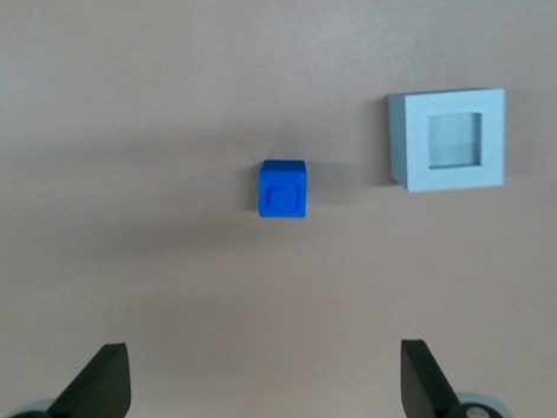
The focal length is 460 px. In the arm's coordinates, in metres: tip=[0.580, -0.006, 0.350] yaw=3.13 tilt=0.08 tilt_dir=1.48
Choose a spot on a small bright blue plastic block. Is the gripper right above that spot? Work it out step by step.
Small bright blue plastic block: at (283, 182)
Spot straight below the gripper: (290, 173)
Gap right in the picture ≈ -0.007 m
Gap up in the picture ≈ -0.007 m
Picture right, in the arm's axes = (cos(yaw), sin(yaw)) = (cos(3.13), sin(3.13)) = (-1.000, 0.012)
Picture up, in the arm's axes = (-sin(yaw), cos(yaw)) = (-0.012, -1.000)
Move = gap right × picture right + gap up × picture up = -0.007 × (-1.000, 0.012) + (-0.007) × (-0.012, -1.000) = (0.007, 0.007) m
Target = tip + move = (0.580, -0.006) + (0.007, 0.007) = (0.587, 0.001) m
Length of the move = √(0.007² + 0.007²) = 0.010 m
Lined up (within 0.02 m)? 0.010 < 0.02, so yes
